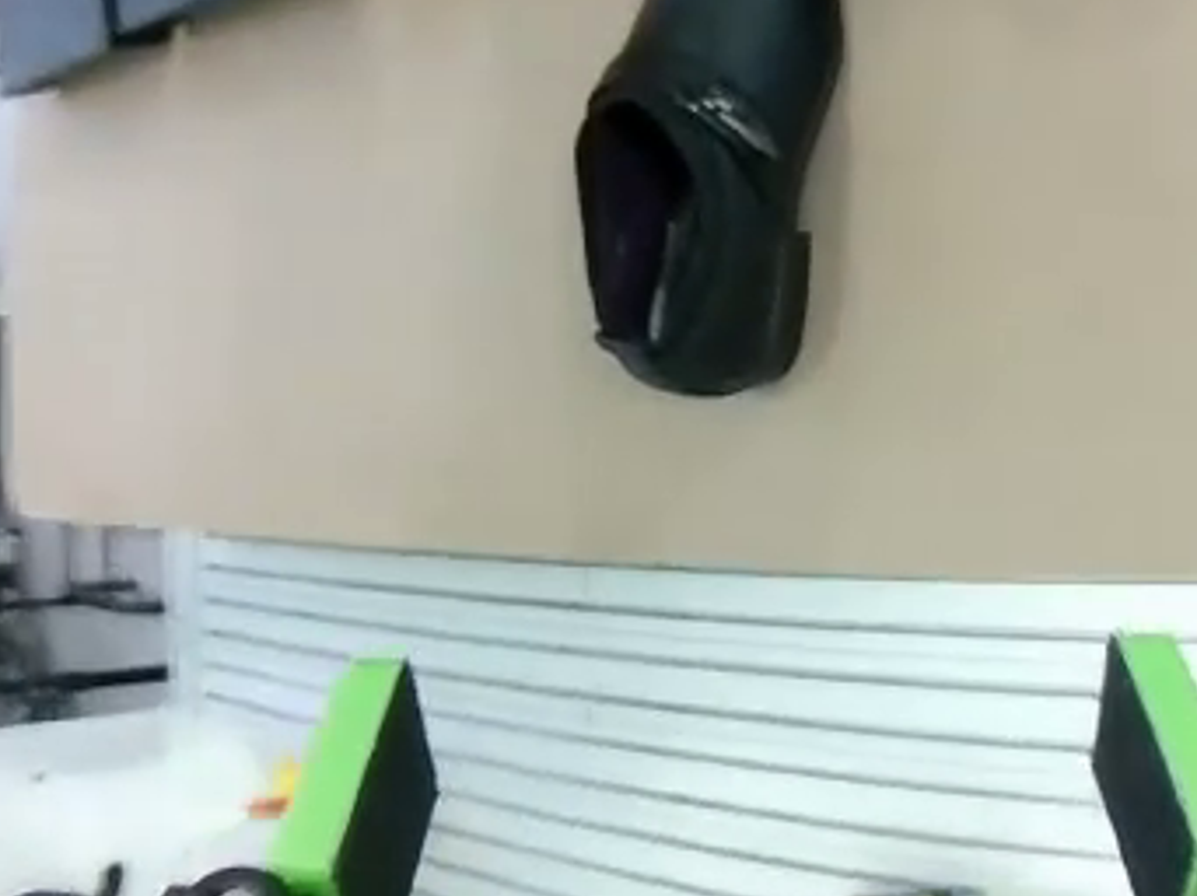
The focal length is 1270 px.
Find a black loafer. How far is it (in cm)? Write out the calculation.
Location: (698, 131)
Opposite edges: (593, 96), (819, 128)
Apparent span = √((819 − 593)² + (128 − 96)²) = 228 px
Actual span ≈ 10.1 cm
Depth = focal length × actual span / apparent span = 1270 × 10.1 / 228 = 56.3 cm
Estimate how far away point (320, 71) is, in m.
0.80
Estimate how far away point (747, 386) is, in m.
0.56
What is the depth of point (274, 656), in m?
1.01
